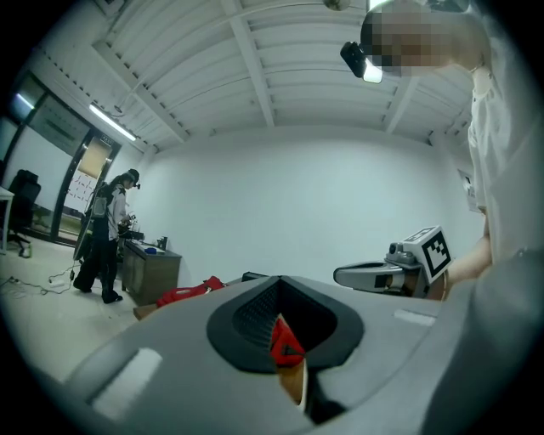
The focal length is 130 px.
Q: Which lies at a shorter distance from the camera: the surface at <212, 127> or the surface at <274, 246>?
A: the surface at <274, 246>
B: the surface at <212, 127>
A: A
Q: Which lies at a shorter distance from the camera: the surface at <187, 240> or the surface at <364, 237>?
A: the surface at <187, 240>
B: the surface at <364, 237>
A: B
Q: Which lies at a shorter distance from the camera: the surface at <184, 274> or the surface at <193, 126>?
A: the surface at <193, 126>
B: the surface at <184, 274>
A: B
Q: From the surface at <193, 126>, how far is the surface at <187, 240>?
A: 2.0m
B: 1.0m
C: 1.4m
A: A
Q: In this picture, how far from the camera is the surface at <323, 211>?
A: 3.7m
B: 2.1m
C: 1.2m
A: C
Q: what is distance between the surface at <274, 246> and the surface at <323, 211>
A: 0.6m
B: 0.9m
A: A
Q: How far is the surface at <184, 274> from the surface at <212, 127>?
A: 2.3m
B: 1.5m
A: A
